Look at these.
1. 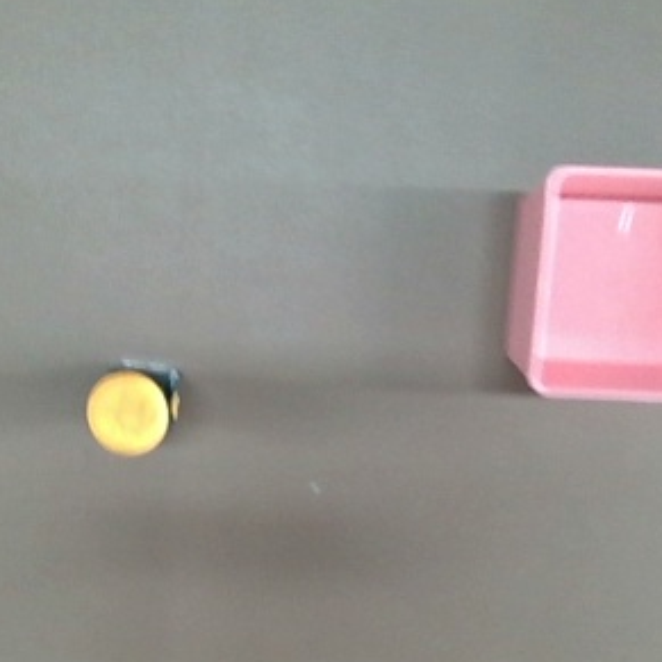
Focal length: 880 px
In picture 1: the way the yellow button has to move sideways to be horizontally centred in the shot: right.
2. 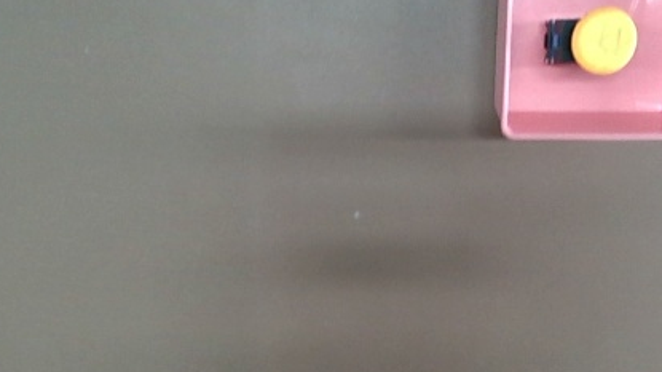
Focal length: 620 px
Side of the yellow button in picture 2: right.
